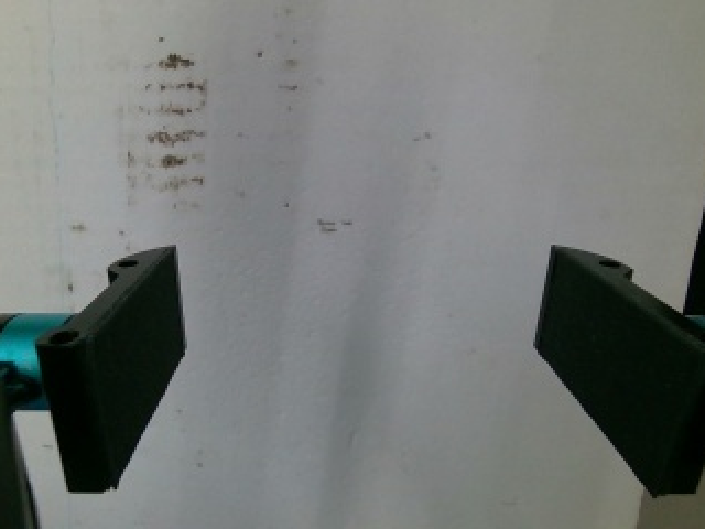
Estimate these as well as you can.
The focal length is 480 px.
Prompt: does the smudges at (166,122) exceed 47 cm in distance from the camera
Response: no

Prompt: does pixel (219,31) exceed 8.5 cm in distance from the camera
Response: yes

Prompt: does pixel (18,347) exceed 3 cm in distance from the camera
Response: yes

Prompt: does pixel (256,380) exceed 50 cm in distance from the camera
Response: no

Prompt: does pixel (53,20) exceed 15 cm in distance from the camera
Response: yes

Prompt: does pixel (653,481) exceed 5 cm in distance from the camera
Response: yes

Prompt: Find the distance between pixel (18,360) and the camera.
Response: approx. 7.3 cm

